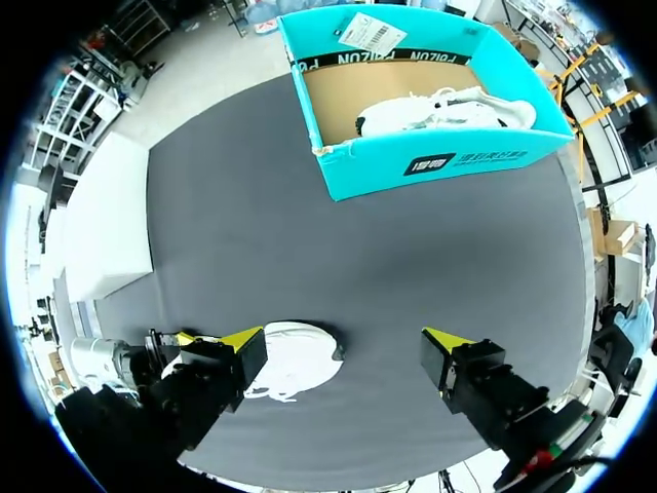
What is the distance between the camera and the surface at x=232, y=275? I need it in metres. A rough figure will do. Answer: Estimated at 0.31 metres.
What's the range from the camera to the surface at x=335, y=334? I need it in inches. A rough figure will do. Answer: About 12 inches.
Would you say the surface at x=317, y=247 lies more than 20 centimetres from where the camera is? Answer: yes
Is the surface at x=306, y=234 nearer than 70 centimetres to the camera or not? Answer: yes
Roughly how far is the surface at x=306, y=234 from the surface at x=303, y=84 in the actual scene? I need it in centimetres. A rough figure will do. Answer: Close to 20 centimetres.
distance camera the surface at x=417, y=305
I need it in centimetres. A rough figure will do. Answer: It's 30 centimetres away.
